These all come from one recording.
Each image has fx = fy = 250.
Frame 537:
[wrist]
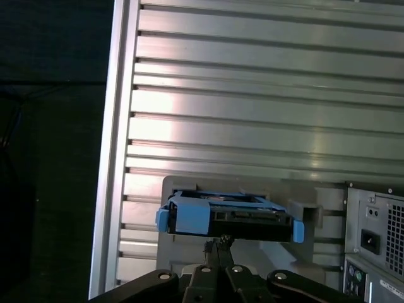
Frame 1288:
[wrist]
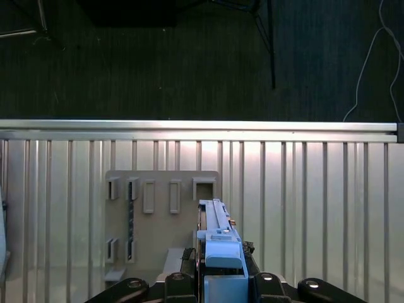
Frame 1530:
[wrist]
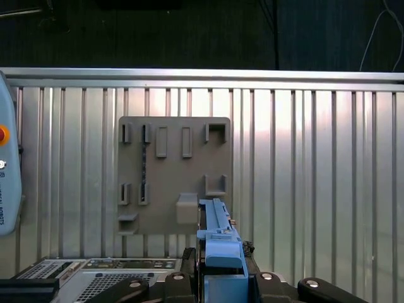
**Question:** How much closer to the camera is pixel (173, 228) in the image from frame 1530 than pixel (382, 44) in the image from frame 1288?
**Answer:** 87.2 cm

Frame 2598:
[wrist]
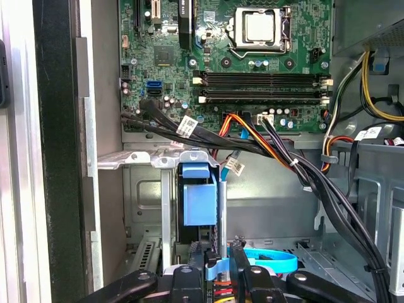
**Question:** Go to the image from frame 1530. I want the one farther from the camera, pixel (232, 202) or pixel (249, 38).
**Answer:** pixel (249, 38)

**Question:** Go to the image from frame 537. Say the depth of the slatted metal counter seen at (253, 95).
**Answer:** 36.0 cm

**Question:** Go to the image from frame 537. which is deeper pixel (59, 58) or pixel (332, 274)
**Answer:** pixel (59, 58)

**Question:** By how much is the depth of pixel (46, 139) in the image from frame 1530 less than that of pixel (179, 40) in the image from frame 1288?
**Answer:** 83.0 cm

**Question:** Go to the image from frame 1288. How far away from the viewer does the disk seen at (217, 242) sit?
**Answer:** 12.6 cm

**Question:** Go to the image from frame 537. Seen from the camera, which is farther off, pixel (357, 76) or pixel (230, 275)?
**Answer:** pixel (357, 76)

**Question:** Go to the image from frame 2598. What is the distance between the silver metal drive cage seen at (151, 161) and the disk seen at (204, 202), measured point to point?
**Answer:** 4.1 cm

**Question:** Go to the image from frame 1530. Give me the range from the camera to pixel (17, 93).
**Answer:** 46.2 cm

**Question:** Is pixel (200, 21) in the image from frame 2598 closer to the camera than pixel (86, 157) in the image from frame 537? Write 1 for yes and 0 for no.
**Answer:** 1

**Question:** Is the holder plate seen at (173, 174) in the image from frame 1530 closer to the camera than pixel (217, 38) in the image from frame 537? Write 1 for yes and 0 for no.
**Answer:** 0

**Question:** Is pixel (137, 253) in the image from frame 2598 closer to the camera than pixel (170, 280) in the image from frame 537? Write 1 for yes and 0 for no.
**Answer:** 0

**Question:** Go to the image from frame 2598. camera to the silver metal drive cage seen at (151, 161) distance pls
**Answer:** 15.4 cm

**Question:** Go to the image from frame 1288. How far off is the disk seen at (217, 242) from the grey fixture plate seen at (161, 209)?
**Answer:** 33.8 cm

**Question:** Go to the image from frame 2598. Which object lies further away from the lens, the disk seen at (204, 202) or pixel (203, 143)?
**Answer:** pixel (203, 143)

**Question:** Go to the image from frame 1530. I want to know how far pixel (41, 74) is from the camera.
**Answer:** 46.1 cm

